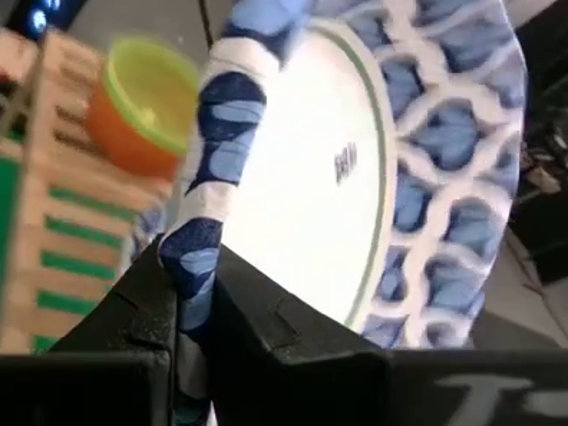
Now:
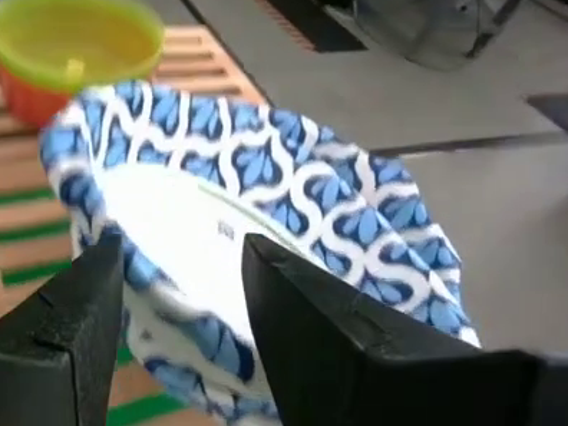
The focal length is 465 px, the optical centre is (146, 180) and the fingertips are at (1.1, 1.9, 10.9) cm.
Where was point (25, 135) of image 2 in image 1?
[89, 151]
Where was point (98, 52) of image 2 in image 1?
[167, 112]
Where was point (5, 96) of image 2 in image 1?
[88, 112]
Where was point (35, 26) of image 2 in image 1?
[138, 72]
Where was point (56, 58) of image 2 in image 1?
[140, 102]
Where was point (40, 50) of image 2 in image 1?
[133, 92]
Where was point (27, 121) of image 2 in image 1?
[95, 138]
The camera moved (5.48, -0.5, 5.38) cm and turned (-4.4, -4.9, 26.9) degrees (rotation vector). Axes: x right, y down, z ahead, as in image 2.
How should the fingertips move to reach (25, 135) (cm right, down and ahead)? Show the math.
Same point in image 1: (89, 151)
Lens distortion: small
Corrected for the turn = (89, 151) rotated by (4.4, 4.9, -26.9) degrees = (112, 136)
Disparity in x = 112 - 25 = 87 px
Pixels from centre = 112 - 146 = -34 px
Depth = (focal length * move right - pixels from centre * move ahead) / disparity = (465 * 5.48 - (-34) * 5.38) / 87 = (2548.2 - (-182.92)) / 87 = 2731.12 / 87 = 31.4 cm
Right of the camera = (x - centre x) * depth / focal length = (25 - 146) * 31.4 / 465 = -8.2 cm
Down from the camera = (y - centre y) * depth / focal length = (135 - 180) * 31.4 / 465 = -3.0 cm
From the fingertips = (right, down, depth) - fingertips = (-8.2, -3.0, 31.4) - (1.1, 1.9, 10.9) = (-9.3, -4.9, 20.5) cm
Is that point where the fingertips would close? no
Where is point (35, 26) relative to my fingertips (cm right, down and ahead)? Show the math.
Same point in image 1: (138, 72)
Lens distortion: small
Corrected for the turn = (138, 72) rotated by (4.4, 4.9, -26.9) degrees = (119, 42)
Disparity in x = 119 - 35 = 84 px
Pixels from centre = 119 - 146 = -27 px
Depth = (focal length * move right - pixels from centre * move ahead) / disparity = (465 * 5.48 - (-27) * 5.38) / 84 = (2548.2 - (-145.26)) / 84 = 2693.46 / 84 = 32.1 cm
Right of the camera = (x - centre x) * depth / focal length = (35 - 146) * 32.1 / 465 = -7.7 cm
Down from the camera = (y - centre y) * depth / focal length = (26 - 180) * 32.1 / 465 = -10.6 cm
From the fingertips = (right, down, depth) - fingertips = (-7.7, -10.6, 32.1) - (1.1, 1.9, 10.9) = (-8.8, -12.5, 21.2) cm
Is that point where the fingertips would close? no
